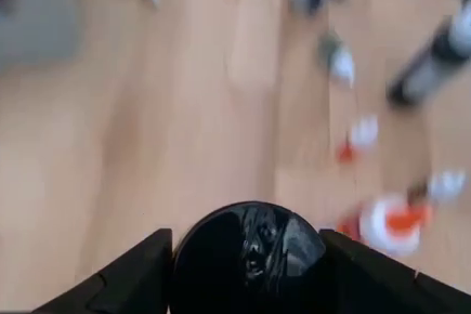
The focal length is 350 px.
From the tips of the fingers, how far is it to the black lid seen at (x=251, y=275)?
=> Measured at the fingertips, my distance to the black lid seen at (x=251, y=275) is 0.021 m.
